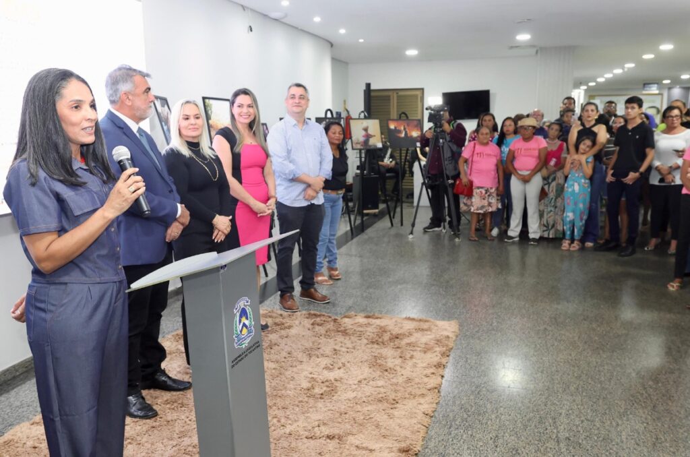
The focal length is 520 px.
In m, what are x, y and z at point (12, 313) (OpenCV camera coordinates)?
(-0.98, 0.25, 1.54)

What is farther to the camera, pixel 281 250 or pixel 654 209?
pixel 654 209

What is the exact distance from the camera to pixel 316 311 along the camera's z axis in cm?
391

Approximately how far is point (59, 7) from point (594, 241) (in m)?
5.68

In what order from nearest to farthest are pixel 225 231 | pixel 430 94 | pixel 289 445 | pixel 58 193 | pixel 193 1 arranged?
pixel 58 193 < pixel 289 445 < pixel 225 231 < pixel 193 1 < pixel 430 94

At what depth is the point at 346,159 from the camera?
4953 millimetres

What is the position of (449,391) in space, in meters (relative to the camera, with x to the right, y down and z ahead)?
(0.54, 0.84, 2.68)

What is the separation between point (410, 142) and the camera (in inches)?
283

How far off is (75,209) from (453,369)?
2208 millimetres

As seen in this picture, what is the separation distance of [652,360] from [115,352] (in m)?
2.89

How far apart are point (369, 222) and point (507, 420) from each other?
219 inches

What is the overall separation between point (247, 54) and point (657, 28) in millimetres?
6183

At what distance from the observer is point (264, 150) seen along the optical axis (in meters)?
3.34

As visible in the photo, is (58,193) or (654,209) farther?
(654,209)

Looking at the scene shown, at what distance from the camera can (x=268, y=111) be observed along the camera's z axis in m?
6.52

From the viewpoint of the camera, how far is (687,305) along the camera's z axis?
3.97 m

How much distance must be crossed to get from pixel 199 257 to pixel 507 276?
3.91m

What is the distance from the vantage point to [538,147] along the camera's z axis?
6.06 metres

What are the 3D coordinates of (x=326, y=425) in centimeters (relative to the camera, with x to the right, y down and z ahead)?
(-8, 89, 235)

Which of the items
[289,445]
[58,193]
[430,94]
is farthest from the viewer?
[430,94]

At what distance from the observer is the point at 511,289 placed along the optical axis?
4461mm

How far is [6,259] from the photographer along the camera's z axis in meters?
2.96
